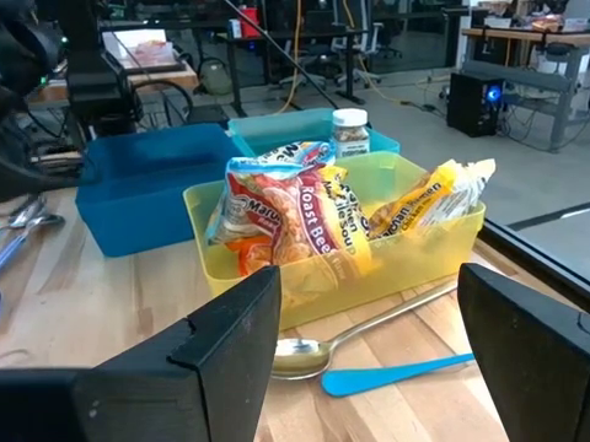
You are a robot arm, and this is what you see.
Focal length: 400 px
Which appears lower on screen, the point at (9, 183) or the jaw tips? the jaw tips
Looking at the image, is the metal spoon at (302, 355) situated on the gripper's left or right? left
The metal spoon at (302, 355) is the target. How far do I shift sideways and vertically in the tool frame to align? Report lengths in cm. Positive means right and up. -3.8, -13.5
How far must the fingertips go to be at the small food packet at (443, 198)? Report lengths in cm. 23.6
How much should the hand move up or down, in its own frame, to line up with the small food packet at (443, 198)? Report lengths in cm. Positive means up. -4.5
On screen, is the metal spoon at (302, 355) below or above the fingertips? below
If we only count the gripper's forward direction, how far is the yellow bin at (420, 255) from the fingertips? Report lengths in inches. 8.7
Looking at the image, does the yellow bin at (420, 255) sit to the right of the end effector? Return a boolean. true
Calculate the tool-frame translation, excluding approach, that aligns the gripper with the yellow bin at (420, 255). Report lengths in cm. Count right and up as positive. 5.9, -9.8
